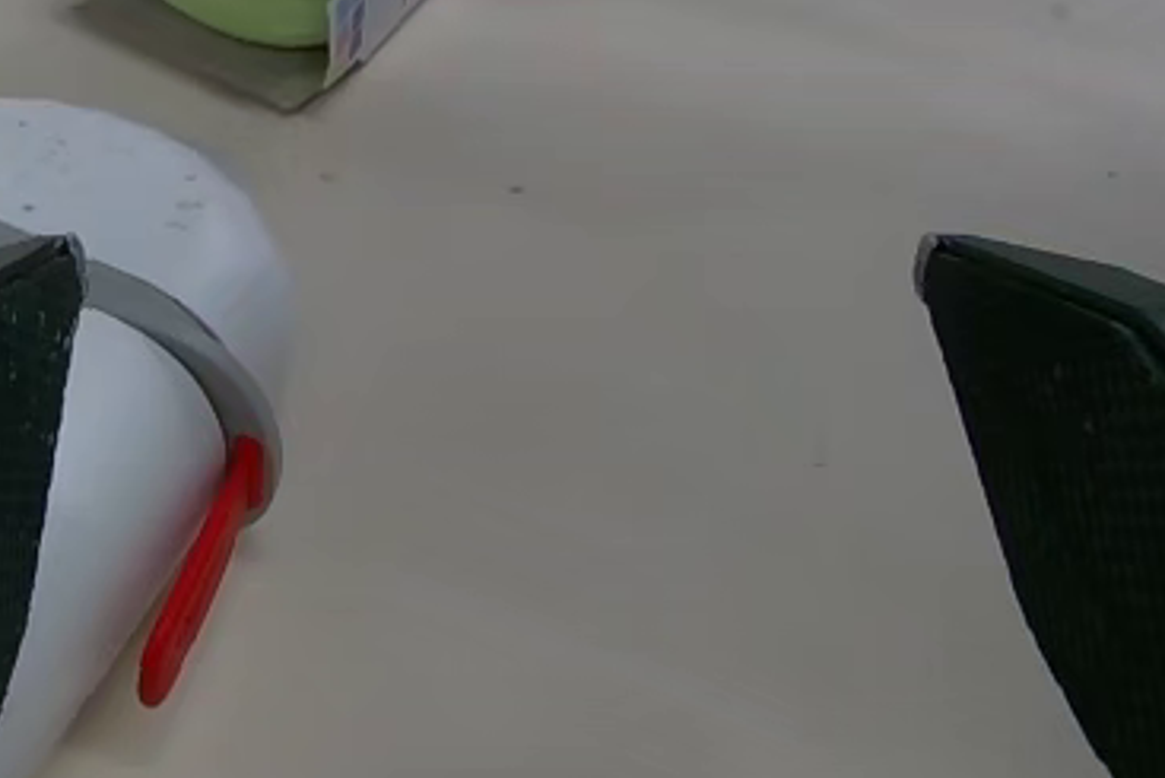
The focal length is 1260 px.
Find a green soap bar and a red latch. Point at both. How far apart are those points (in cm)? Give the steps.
Green soap bar: at (265, 11), depth ≈ 22.4 cm
Red latch: at (239, 496), depth ≈ 14.7 cm
Gap in the image plane ≈ 6.9 cm
Depth gap = 22.4 - 14.7 = 7.7 cm
Total distance = √(gap in the image plane² + depth gap²) = √(6.9² + 7.7²) = 10.3 cm
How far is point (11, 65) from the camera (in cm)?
22.6
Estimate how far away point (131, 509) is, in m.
0.134
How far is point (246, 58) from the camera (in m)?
0.238
